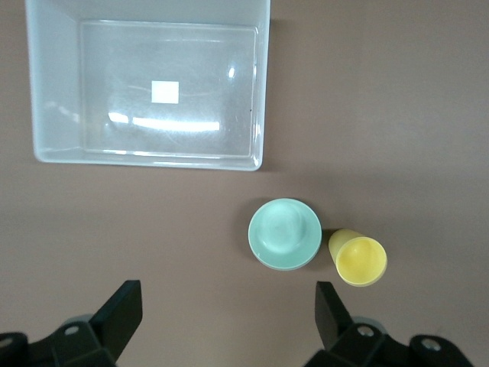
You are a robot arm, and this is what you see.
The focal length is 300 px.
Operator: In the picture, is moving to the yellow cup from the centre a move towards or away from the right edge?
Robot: towards
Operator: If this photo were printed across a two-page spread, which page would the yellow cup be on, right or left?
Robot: right
